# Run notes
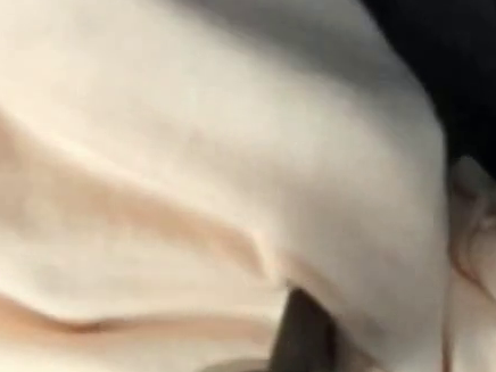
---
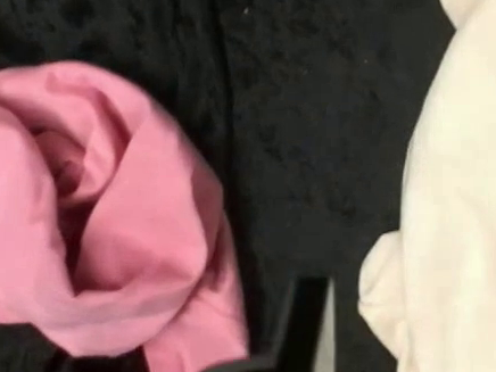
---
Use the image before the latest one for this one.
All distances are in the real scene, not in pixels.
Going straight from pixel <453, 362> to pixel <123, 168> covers 7 cm.
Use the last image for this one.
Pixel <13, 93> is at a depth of 44 cm.
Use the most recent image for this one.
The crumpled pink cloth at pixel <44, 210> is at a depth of 41 cm.
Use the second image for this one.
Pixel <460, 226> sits 31 cm from the camera.
